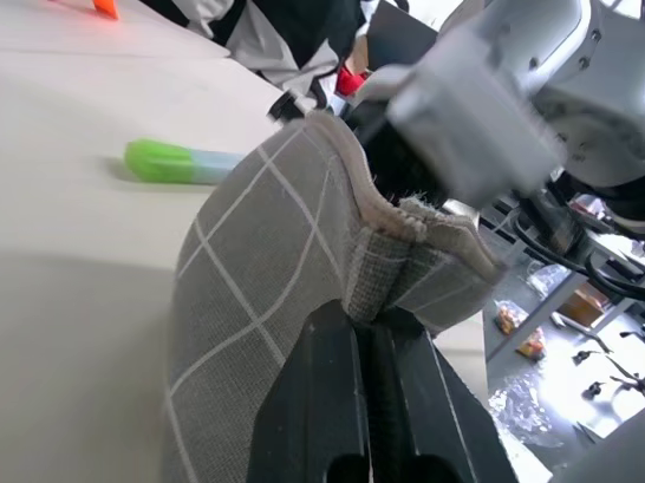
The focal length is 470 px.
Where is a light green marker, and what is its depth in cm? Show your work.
Pixel: (157, 162)
Opposite edges: (179, 182), (185, 147)
Size in the image = √((185 − 179)² + (182 − 147)²) = 36 px
True size ≈ 2.3 cm
Depth = focal length × true size / size in the image = 470 × 2.3 / 36 = 30.0 cm
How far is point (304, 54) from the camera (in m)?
0.947
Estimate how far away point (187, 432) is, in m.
0.126
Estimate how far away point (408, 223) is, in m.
0.074
